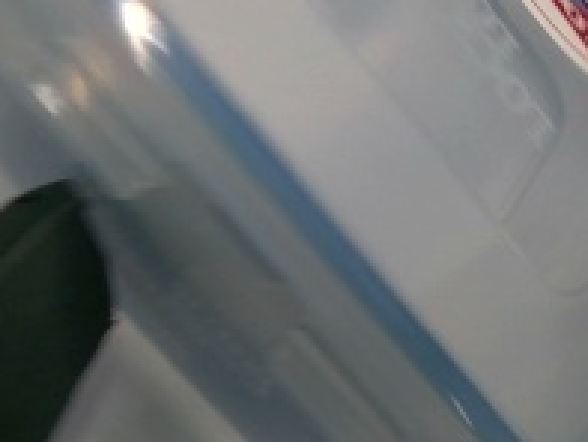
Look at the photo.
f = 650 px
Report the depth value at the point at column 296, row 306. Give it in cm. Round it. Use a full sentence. In camera coordinates, the point at column 296, row 306 has a depth of 8 cm.
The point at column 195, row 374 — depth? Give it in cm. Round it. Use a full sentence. From where the picture was taken, the point at column 195, row 374 is about 13 cm away.
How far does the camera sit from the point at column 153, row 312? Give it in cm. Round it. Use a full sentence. Seen from the camera, the point at column 153, row 312 lies at a depth of 11 cm.
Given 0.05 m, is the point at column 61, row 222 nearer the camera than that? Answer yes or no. No.
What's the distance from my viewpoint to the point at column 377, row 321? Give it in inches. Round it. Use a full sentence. The camera is separated from the point at column 377, row 321 by 3 in.
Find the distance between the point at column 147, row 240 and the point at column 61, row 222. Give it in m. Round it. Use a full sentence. Going straight from the point at column 147, row 240 to the point at column 61, row 222 covers 0.01 m.
